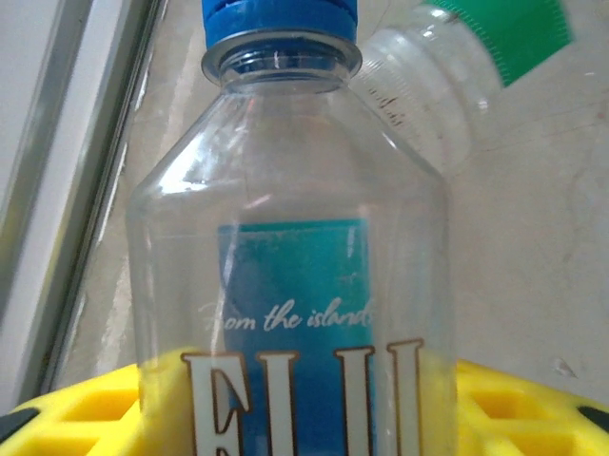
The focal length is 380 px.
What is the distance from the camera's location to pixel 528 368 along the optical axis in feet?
0.417

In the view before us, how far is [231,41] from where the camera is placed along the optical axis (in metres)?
0.065

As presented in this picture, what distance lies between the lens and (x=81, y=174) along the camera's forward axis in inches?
4.46

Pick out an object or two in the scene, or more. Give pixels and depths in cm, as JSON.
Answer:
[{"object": "green-capped bottle", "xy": [428, 95], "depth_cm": 9.4}, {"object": "blue-capped bottle", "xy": [295, 237], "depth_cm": 4.9}]

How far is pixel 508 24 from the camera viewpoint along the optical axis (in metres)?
0.081

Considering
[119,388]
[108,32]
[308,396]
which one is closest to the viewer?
[308,396]

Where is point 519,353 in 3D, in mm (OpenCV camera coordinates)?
(75, 43, 127)

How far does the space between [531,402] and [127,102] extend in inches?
5.03

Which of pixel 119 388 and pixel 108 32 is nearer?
pixel 119 388

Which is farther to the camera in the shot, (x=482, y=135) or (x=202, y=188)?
(x=482, y=135)

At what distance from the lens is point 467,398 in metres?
0.067

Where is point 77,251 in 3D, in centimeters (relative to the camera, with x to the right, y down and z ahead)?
(-6.9, 0.7, 11.6)

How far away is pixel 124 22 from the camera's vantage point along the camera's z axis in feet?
0.371

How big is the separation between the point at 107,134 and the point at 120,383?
77 millimetres

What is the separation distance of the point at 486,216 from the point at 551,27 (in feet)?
0.191

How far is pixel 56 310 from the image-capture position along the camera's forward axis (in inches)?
4.54

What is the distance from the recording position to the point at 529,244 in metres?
0.125

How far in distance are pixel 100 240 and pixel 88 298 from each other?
0.74 inches
